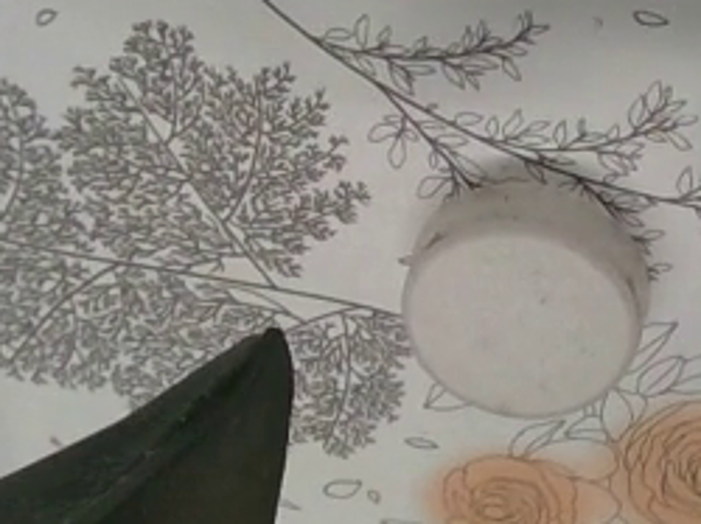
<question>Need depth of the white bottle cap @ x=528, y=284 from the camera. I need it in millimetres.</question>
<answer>171 millimetres.</answer>
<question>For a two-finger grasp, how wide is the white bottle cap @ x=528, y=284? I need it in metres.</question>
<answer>0.037 metres.</answer>
